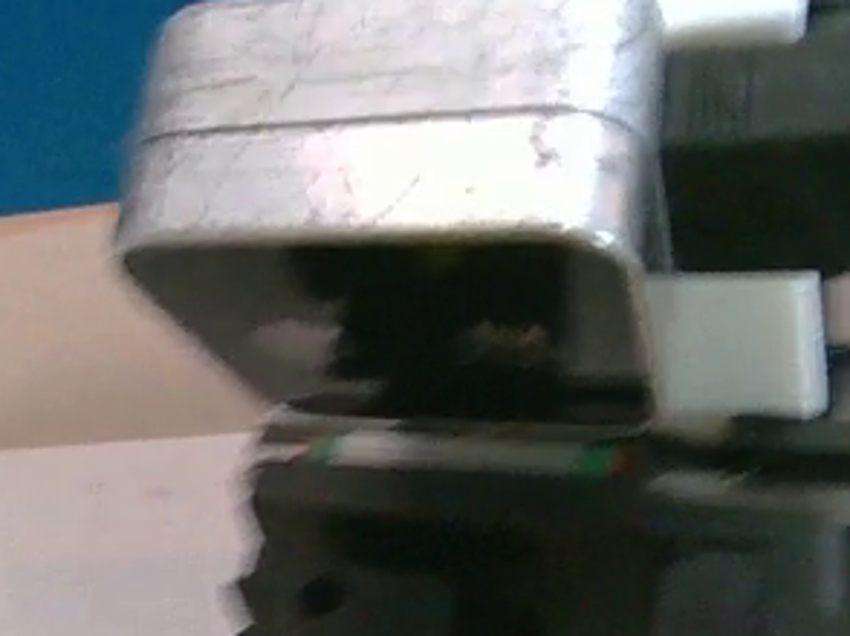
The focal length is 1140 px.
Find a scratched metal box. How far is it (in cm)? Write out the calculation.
Position in the image: (388, 198)
Edge pixels: (129, 170), (658, 199)
Size in pixels = √((658 - 129)² + (199 - 170)²) = 530 px
Real size ≈ 4.0 cm
Depth = focal length × real size / size in pixels = 1140 × 4.0 / 530 = 8.6 cm
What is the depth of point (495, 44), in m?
0.081
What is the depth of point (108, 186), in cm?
65.8
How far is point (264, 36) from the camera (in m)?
0.090
